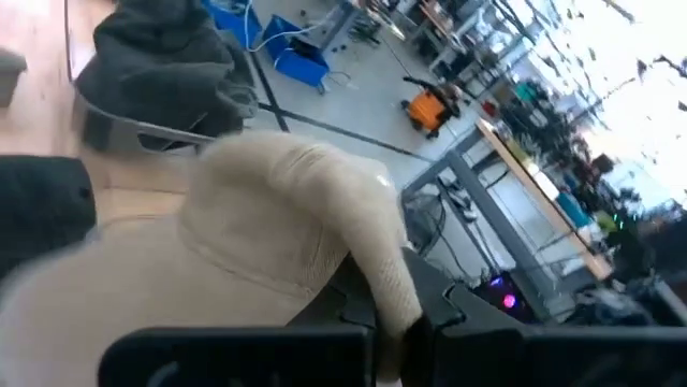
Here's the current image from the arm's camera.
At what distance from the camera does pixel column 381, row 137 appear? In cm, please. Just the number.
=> 326.7
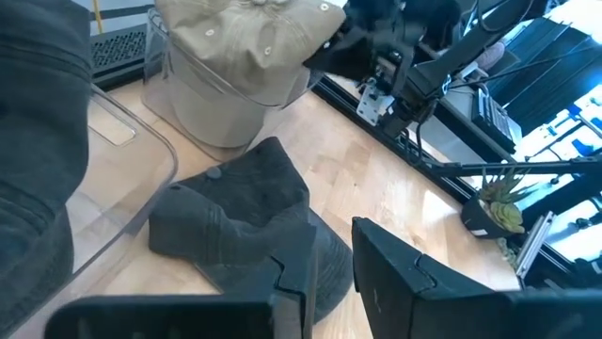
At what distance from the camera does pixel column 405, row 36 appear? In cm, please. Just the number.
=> 38.4
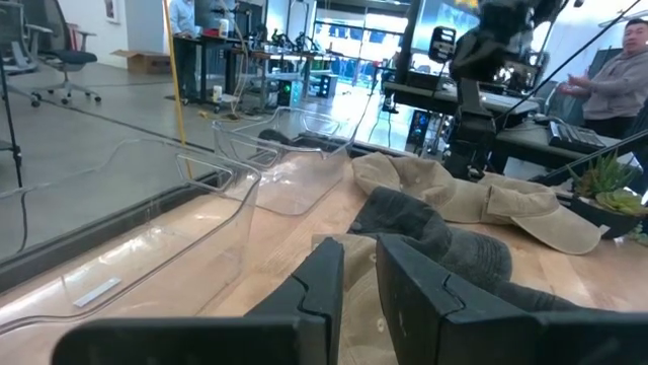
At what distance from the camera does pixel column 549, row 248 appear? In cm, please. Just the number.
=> 50.0
